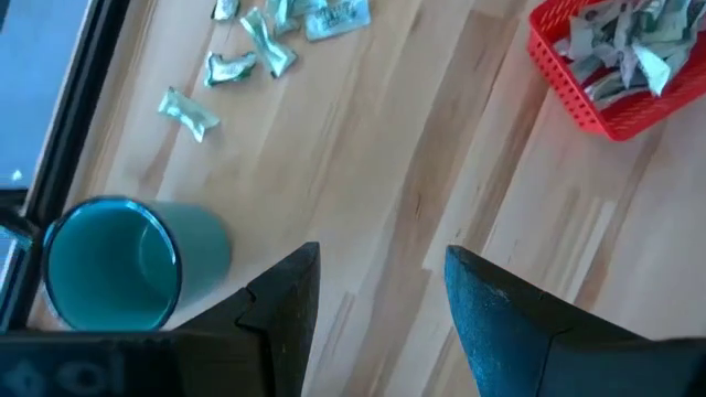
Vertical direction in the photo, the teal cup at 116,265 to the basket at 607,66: up.
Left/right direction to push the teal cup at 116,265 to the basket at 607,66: right.
